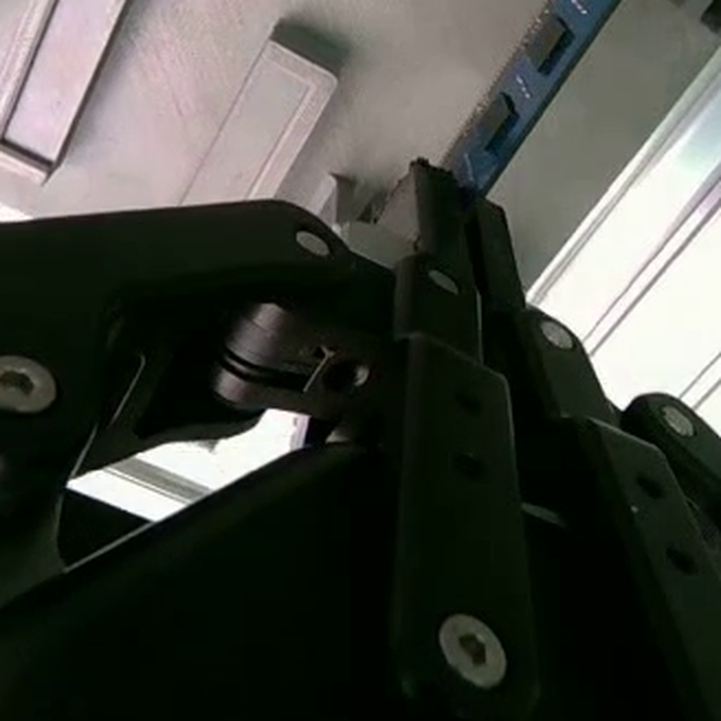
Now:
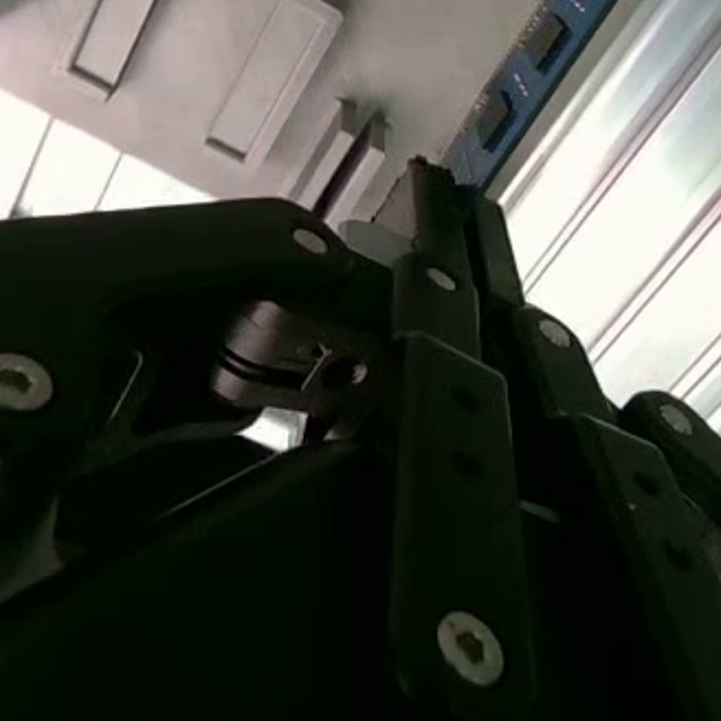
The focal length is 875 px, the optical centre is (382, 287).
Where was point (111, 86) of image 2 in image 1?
[50, 164]
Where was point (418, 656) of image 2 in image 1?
on the gripper
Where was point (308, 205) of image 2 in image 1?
hidden
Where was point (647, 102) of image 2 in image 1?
[710, 176]
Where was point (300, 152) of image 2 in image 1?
hidden
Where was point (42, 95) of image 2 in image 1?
out of view
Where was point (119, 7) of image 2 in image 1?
[57, 69]
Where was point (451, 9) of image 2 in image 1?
[473, 68]
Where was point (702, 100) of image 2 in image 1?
out of view
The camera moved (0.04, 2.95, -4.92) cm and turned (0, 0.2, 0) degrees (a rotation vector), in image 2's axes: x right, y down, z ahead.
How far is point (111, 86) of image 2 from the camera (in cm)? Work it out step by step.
In image 1: (50, 164)
Lens distortion: small
Corrected for the turn = (50, 164) rotated by (0, -0.2, 0) degrees = (47, 164)
Disparity in y = 164 - 86 = 78 px
Pixels from centre = 164 - 287 = -123 px
Depth = (focal length * move down - pixels from centre * move ahead) / disparity = (875 * 2.95 - (-123) * (-4.92)) / 78 = (2581.25 - 605.16) / 78 = 1976.09 / 78 = 25.3 cm
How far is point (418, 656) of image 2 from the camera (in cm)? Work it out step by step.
In image 1: it moves with the camera, so can't triangulate
Depth: about 6.4 cm
